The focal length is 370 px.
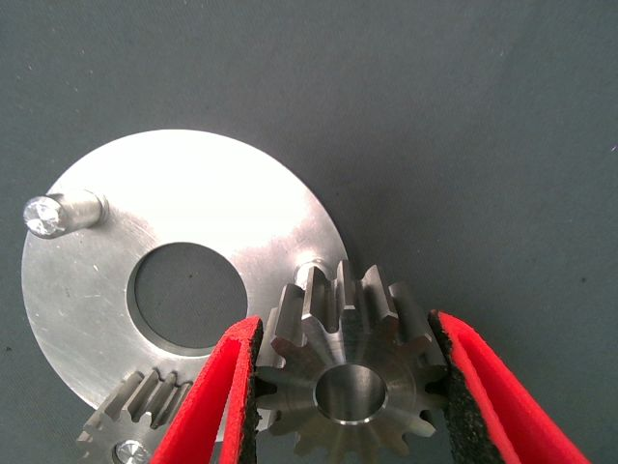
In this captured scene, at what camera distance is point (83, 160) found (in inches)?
5.43

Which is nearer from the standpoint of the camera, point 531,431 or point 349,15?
point 531,431

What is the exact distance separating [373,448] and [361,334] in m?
0.029

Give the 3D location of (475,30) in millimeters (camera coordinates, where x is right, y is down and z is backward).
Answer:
(61, -77, -135)

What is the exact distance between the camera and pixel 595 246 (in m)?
0.153

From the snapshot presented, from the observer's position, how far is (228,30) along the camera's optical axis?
5.31 inches

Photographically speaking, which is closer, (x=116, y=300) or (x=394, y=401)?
(x=394, y=401)

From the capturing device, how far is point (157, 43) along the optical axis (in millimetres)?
136

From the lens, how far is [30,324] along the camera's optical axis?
16.0cm

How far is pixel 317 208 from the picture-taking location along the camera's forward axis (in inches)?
5.56

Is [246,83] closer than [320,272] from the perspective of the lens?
No

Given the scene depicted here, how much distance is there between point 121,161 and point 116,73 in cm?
3.3

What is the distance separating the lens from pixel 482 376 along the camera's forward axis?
0.244ft

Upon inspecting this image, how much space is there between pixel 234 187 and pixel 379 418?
0.094 m

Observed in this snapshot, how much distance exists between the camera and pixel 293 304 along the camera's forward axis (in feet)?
0.294

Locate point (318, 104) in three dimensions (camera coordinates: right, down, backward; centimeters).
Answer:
(0.3, -5.1, -14.1)

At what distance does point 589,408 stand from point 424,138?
148 millimetres

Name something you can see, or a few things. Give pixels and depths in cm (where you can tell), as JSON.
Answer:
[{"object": "bare pin", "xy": [304, 275]}, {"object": "mounted gear", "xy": [130, 425], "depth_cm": 13.4}, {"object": "plate", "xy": [208, 203], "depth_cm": 14.1}]
